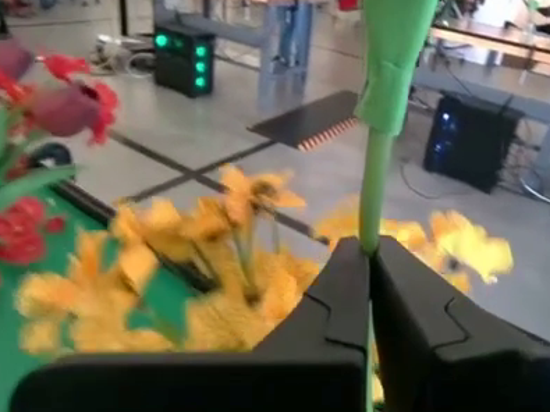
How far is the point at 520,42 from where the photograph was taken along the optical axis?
243.7 cm

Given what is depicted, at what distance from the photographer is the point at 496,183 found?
2754 millimetres

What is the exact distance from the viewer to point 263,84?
3.564 metres

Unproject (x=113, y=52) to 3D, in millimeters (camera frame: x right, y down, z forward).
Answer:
(-1380, -1328, 3978)

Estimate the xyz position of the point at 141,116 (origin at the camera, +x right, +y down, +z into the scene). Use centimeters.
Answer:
(-92.0, -62.8, 322.2)

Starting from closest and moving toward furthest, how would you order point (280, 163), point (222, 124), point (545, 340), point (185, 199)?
1. point (545, 340)
2. point (185, 199)
3. point (280, 163)
4. point (222, 124)

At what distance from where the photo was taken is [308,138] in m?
3.152

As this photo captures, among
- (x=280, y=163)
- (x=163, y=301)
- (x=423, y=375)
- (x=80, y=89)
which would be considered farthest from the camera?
(x=280, y=163)

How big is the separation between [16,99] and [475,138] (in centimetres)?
271.6

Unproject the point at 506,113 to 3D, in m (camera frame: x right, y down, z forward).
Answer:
(1.342, -0.537, 2.489)

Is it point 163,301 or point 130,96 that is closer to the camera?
point 163,301

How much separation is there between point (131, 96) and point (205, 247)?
141.76 inches

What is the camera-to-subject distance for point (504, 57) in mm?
2902

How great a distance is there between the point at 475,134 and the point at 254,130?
1474mm

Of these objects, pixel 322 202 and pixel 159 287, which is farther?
pixel 322 202

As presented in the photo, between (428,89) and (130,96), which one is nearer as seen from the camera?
(428,89)

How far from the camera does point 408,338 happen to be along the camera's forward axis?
71mm

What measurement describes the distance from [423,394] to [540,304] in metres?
2.267

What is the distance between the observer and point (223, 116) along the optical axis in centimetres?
336.5

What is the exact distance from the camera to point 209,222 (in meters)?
0.173

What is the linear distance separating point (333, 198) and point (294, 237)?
467 millimetres

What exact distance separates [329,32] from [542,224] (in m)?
4.031

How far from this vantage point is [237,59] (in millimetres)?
4065
